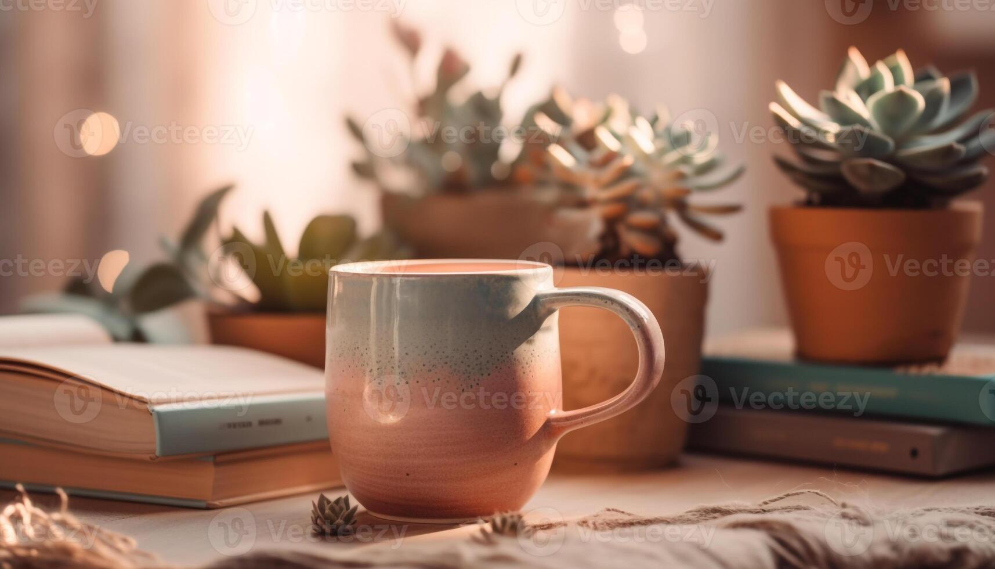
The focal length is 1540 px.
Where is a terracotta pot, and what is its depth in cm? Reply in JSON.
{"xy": [489, 225], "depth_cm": 78.7}
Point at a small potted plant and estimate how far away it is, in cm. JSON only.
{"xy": [630, 263], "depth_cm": 68.8}
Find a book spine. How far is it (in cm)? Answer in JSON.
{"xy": [821, 440], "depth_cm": 68.0}
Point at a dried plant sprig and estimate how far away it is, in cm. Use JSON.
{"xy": [502, 527], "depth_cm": 54.7}
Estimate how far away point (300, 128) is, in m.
0.883
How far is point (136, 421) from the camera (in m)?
0.587
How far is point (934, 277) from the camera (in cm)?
68.3
